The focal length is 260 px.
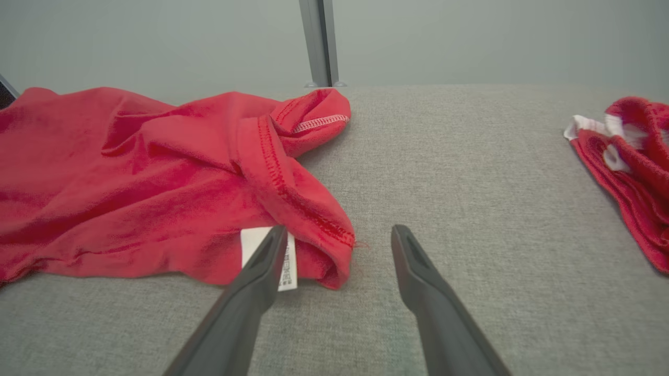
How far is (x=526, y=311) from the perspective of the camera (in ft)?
0.393

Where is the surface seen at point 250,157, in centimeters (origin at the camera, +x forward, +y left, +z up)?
(11.8, 3.8, 2.3)

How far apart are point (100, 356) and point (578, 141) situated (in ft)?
1.109

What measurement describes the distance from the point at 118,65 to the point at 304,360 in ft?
3.010

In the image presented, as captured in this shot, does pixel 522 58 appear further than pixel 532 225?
Yes

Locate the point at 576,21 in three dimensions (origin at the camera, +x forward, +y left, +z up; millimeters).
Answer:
(458, -461, 355)

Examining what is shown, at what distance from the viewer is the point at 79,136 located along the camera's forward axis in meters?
0.196

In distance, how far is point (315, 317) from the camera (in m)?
0.126

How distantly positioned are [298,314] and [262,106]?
0.154 meters

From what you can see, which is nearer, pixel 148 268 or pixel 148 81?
pixel 148 268

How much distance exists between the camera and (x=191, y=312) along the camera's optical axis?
0.133 meters

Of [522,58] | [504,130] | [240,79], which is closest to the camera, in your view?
[504,130]

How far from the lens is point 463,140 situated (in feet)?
0.697

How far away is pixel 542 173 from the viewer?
179 millimetres

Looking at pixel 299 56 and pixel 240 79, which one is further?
pixel 240 79

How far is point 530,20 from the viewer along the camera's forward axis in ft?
1.554

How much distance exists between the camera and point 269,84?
0.657 meters

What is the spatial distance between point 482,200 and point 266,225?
0.447ft

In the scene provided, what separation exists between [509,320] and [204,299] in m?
0.152

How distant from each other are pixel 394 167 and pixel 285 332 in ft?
0.440

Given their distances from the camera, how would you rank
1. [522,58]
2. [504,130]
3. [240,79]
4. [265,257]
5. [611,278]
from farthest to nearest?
[240,79] → [522,58] → [504,130] → [611,278] → [265,257]

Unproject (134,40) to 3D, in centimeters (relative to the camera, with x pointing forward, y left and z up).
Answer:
(62.0, 49.7, 41.9)

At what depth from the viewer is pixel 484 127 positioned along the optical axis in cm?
22.5
